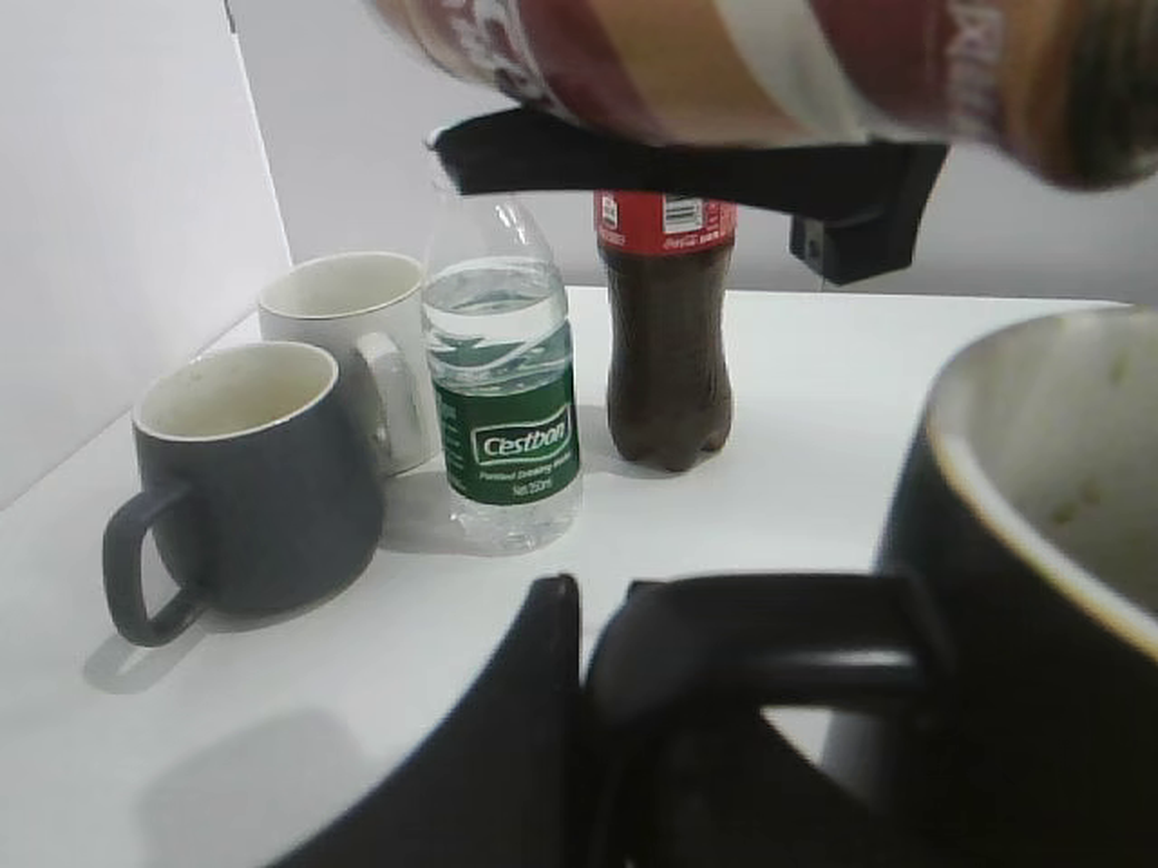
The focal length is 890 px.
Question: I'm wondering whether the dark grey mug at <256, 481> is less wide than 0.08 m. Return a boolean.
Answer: false

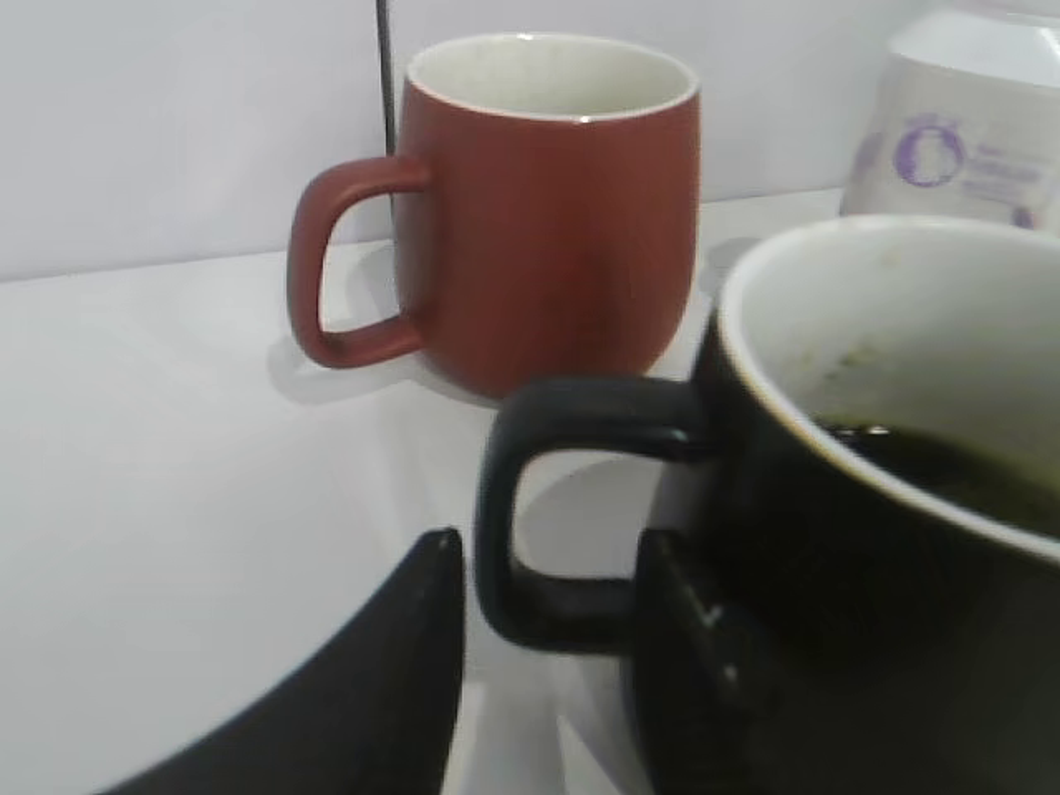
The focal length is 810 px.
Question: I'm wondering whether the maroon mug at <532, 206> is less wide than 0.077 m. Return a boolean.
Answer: false

